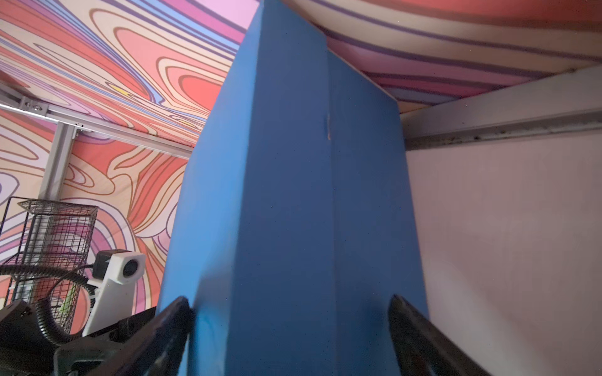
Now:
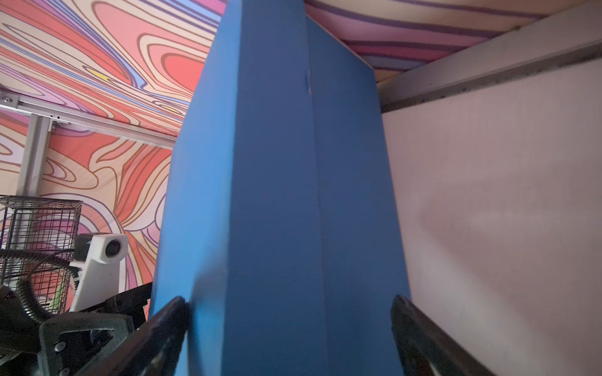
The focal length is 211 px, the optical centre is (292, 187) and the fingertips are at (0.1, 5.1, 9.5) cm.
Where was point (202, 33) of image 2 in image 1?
[219, 59]
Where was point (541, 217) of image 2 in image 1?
out of view
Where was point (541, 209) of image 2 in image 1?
out of view
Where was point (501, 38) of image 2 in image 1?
[552, 80]
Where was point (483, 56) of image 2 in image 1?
[528, 97]
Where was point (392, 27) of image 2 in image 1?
[420, 62]
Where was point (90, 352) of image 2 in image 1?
out of view
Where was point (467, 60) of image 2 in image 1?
[509, 100]
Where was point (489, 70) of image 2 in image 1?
[536, 115]
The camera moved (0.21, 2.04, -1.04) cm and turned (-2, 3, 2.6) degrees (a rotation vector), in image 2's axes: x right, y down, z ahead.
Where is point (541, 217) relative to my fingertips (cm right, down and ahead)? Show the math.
In image 1: out of view, so can't triangulate
Depth by eye ≈ 9.5 cm
Right of the camera = (x - centre x) * depth / focal length = (541 - 292) * 9.5 / 211 = 11.2 cm
Down from the camera = (y - centre y) * depth / focal length = (217 - 187) * 9.5 / 211 = 1.4 cm
From the fingertips = (right, down, depth) - fingertips = (11.2, 1.4, 9.5) - (0.1, 5.1, 9.5) = (11.1, -3.7, 0.0) cm
Would the fingertips close on that exact spot? no
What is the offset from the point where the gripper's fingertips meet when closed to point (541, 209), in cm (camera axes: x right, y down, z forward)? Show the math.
In image 1: out of view, so can't triangulate
Depth by eye ≈ 9.5 cm
Right of the camera = (x - centre x) * depth / focal length = (541 - 292) * 9.5 / 211 = 11.2 cm
Down from the camera = (y - centre y) * depth / focal length = (209 - 187) * 9.5 / 211 = 1.0 cm
From the fingertips = (right, down, depth) - fingertips = (11.2, 1.0, 9.5) - (0.1, 5.1, 9.5) = (11.1, -4.1, 0.0) cm
Would the fingertips close on that exact spot? no
